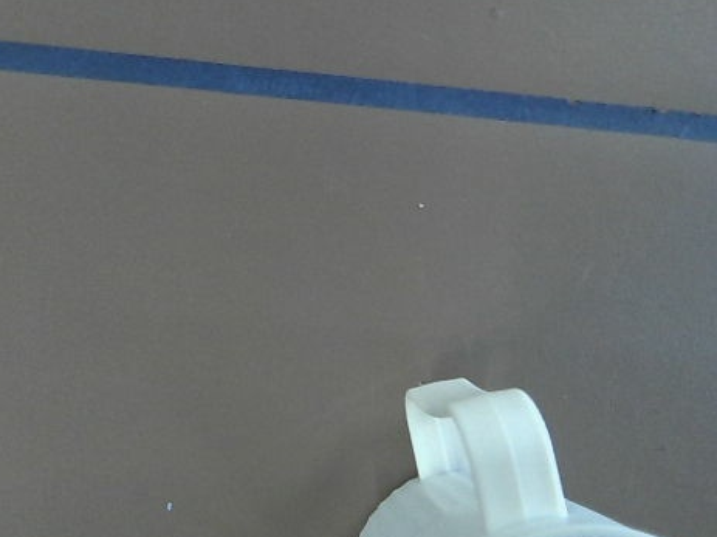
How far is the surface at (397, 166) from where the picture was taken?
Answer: 249 millimetres from the camera.
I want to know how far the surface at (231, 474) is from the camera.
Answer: The surface at (231, 474) sits about 231 millimetres away.
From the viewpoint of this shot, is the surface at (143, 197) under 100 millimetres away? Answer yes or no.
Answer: No.
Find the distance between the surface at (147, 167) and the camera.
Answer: I'd estimate 239 millimetres.
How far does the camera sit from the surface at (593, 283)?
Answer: Estimated at 253 millimetres.
